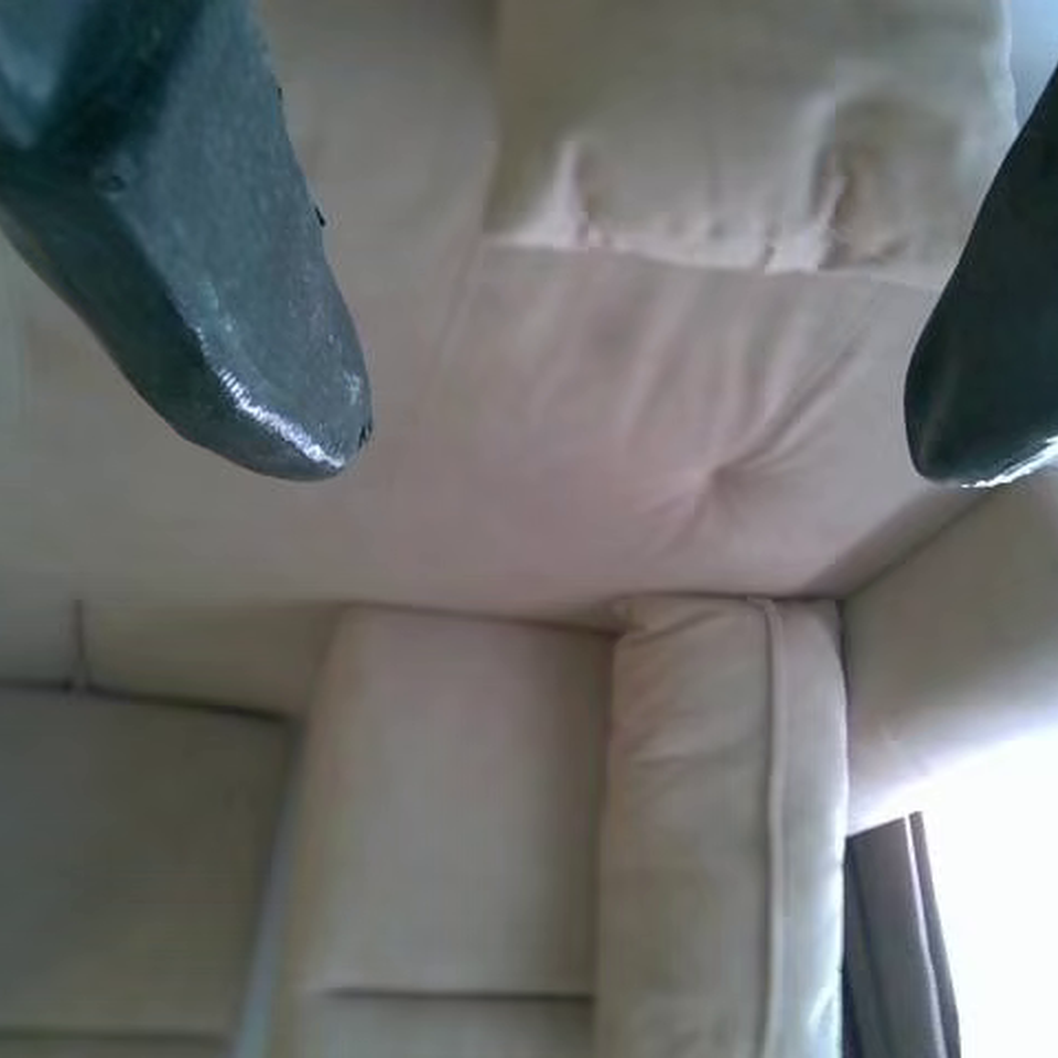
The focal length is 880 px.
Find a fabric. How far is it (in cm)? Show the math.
Position in the image: (726, 754)
Opposite edges: (602, 826), (842, 833)
Apparent size = sqrt((842 - 602)^2 + (833 - 826)^2) = 240 px
Real size ≈ 26.4 cm
Distance = focal length * real size / apparent size = 880 * 26.4 / 240 = 96.8 cm
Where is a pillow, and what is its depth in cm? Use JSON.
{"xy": [741, 133], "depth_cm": 39.3}
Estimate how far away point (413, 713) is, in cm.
95.2
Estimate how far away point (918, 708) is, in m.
0.948
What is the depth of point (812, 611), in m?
1.002
